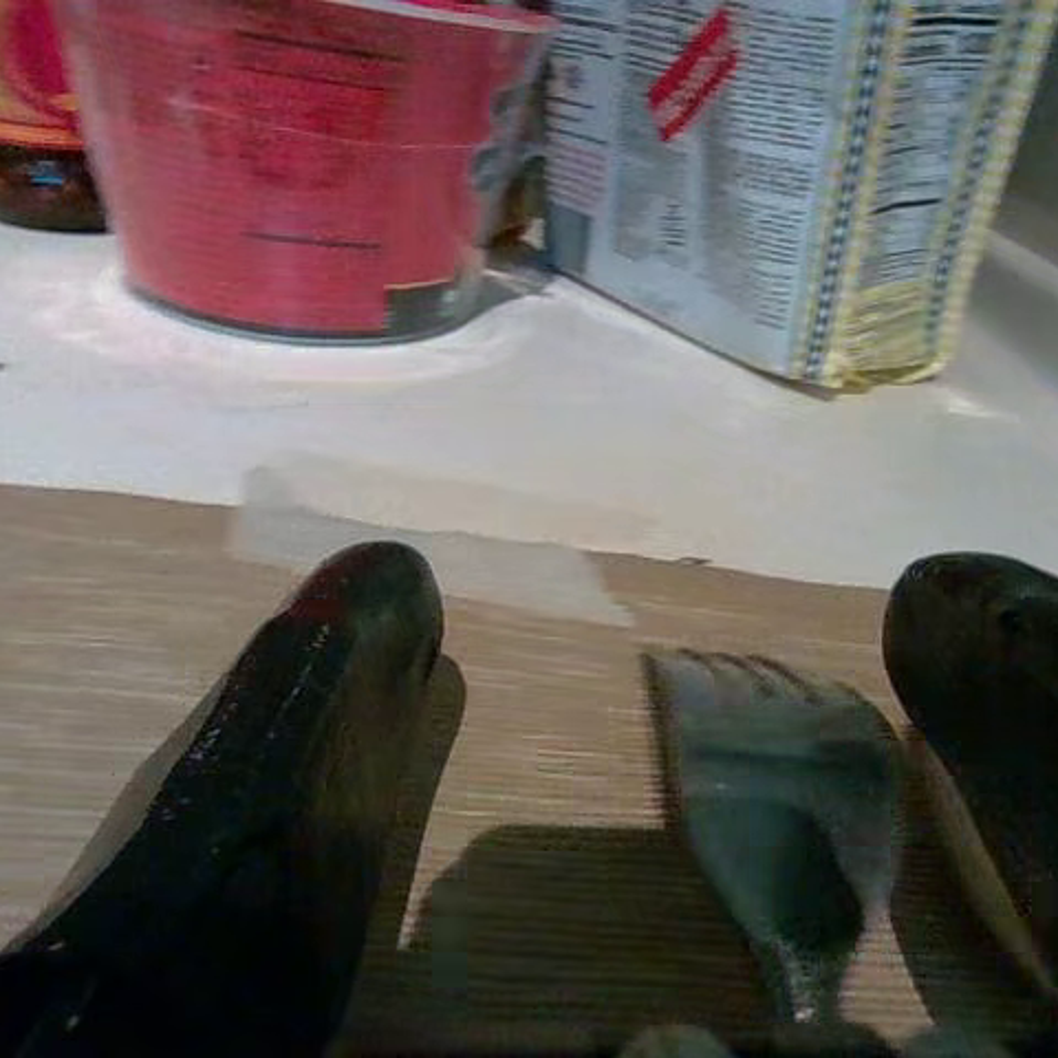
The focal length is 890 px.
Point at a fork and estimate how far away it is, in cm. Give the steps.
Position in the image: (779, 805)
Edge pixels: (686, 845), (895, 812)
Apparent size = sqrt((895 - 686)**2 + (845 - 812)**2) = 212 px
True size ~ 2.7 cm
Depth = focal length * true size / apparent size = 890 * 2.7 / 212 = 11.3 cm
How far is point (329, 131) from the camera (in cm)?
20.2
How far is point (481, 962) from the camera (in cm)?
9.4
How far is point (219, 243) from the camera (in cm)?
21.5
